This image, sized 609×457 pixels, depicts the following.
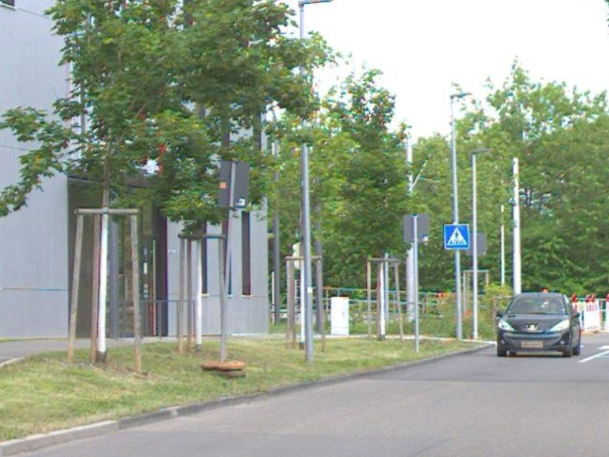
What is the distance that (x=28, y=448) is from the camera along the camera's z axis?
27.6 m

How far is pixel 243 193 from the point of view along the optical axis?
2012 inches

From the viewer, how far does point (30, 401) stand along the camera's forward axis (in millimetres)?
33089

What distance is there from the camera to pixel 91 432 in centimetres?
3070

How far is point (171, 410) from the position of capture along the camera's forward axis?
34.6 metres

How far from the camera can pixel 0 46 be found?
204 feet
